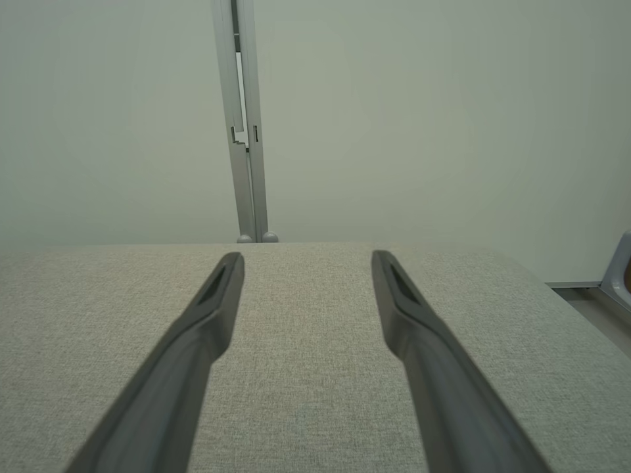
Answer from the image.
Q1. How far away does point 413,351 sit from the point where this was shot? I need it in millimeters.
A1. 78 mm.

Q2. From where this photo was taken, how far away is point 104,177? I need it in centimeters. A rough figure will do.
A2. Depth: 64 cm.

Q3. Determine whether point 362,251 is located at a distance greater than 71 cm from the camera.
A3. no

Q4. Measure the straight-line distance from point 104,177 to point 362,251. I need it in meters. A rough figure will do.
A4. Roughly 0.56 m.

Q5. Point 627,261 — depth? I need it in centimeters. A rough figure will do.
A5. Its depth is about 86 cm.

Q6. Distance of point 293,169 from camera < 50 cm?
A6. no

